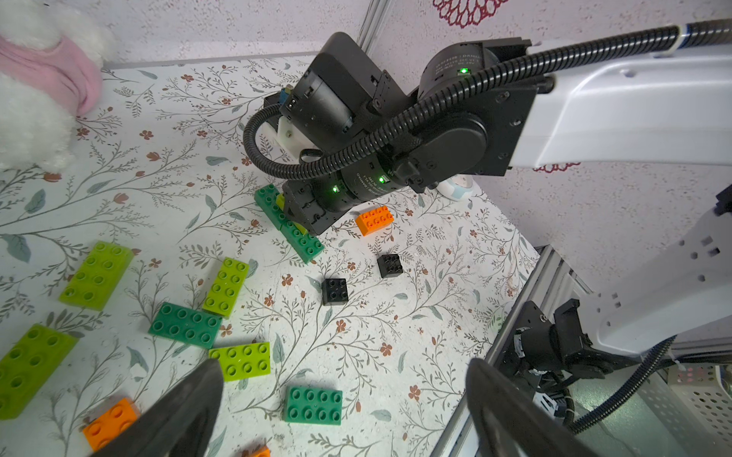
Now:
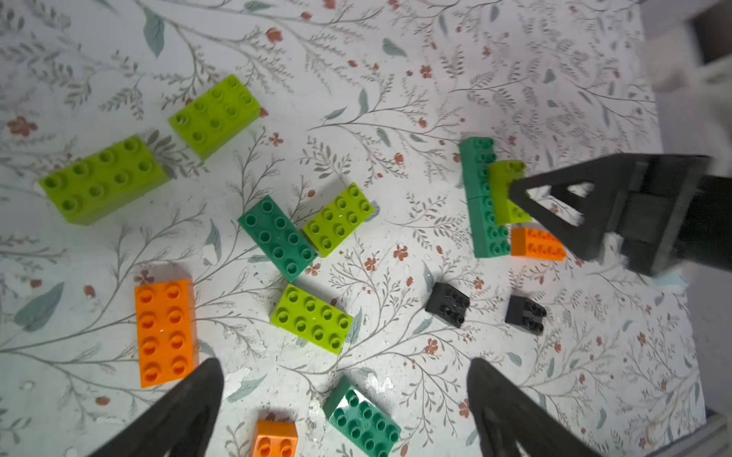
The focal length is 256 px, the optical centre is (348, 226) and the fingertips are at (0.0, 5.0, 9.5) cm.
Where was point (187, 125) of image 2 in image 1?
[76, 294]
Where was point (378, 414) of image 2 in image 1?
[320, 391]
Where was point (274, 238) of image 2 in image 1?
[183, 326]
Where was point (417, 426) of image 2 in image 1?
[359, 384]
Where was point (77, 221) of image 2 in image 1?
[8, 416]
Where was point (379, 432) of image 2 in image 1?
[326, 402]
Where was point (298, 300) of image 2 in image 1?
[221, 355]
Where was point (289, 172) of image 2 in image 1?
[176, 278]
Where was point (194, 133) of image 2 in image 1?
[84, 295]
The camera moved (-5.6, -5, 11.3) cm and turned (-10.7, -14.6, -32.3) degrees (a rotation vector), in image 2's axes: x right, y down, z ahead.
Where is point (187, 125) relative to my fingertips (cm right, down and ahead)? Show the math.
Match in image 1: (76, 294)
Lens distortion: small, but non-square pixels can throw off triangulation
Estimated depth ≈ 19.4 cm
Right of the camera ≈ -12.1 cm
Down from the camera ≈ -7.1 cm
From the fingertips = (right, down, depth) − fingertips = (-12.1, -7.1, 19.4) − (0.0, 5.0, 9.5) = (-12.1, -12.1, 9.9) cm
Between the fingers? no
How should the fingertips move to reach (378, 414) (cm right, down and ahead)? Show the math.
Match in image 1: (320, 391)
Lens distortion: small
Without the rotation = (320, 391) rotated by (10.7, 14.6, 32.3) degrees = (320, 310)
Disparity in y = 310 − 414 = -104 px
Pixels from centre = 310 − 226 = 84 px
Depth = (focal length × move down − pixels from centre × move ahead) ÷ disparity = (256 × (-5) − 84 × 11.3) ÷ (-104) = (-1280 − 949.2) ÷ (-104) = -2229.2 ÷ (-104) = 21.4 cm
Right of the camera ≈ 2.5 cm
Down from the camera ≈ 14.8 cm
From the fingertips = (right, down, depth) − fingertips = (2.5, 14.8, 21.4) − (0.0, 5.0, 9.5) = (2.5, 9.8, 11.9) cm
Between the fingers? no
